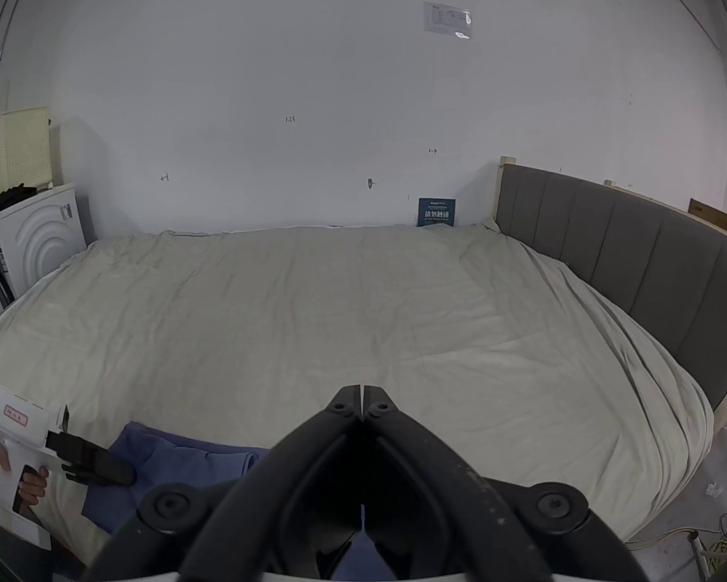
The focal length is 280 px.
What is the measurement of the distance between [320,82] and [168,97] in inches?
27.80

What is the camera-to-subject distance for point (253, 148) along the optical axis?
39.38 inches

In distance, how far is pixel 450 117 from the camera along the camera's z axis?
1.00 metres

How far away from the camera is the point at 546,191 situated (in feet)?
2.48

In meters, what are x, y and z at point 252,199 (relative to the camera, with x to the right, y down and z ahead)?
(-0.489, -0.392, 1.105)

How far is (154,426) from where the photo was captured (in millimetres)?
295

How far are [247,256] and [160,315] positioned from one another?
368 mm

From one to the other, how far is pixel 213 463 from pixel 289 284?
0.46 meters

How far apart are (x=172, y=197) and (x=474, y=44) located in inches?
61.48

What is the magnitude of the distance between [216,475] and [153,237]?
1.13m

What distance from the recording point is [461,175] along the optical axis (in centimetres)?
112.6

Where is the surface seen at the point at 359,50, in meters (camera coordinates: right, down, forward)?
(-0.022, -0.965, 0.838)

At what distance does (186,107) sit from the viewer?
2.845 feet

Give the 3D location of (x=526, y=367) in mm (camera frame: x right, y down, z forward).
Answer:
(282, 138, 418)

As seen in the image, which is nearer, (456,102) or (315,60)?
(315,60)

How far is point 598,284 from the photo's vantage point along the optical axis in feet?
1.82

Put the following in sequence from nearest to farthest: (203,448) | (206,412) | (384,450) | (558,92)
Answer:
(384,450) < (203,448) < (206,412) < (558,92)

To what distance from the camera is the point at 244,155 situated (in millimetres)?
1010

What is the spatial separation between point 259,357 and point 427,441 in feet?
1.39

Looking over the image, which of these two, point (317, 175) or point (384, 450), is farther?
point (317, 175)

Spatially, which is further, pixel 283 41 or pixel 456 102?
pixel 456 102

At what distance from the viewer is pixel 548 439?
29.9 cm

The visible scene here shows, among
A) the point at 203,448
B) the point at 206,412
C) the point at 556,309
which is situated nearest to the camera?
the point at 203,448
